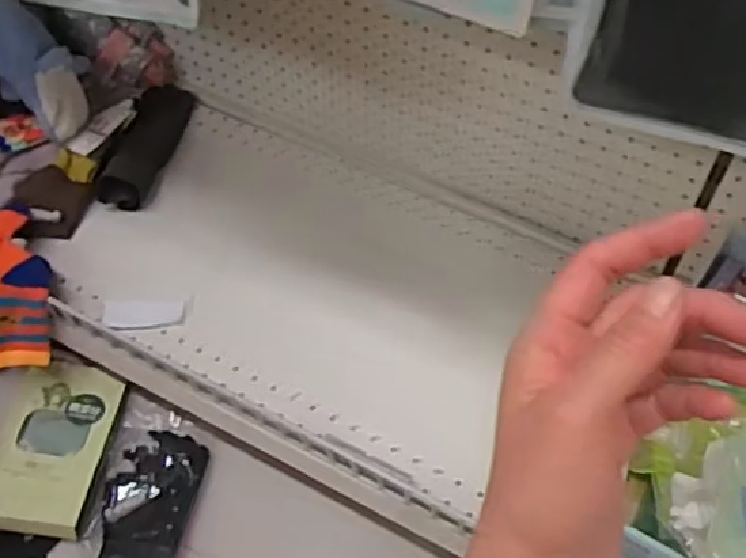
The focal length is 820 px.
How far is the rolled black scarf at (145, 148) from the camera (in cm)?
106.2
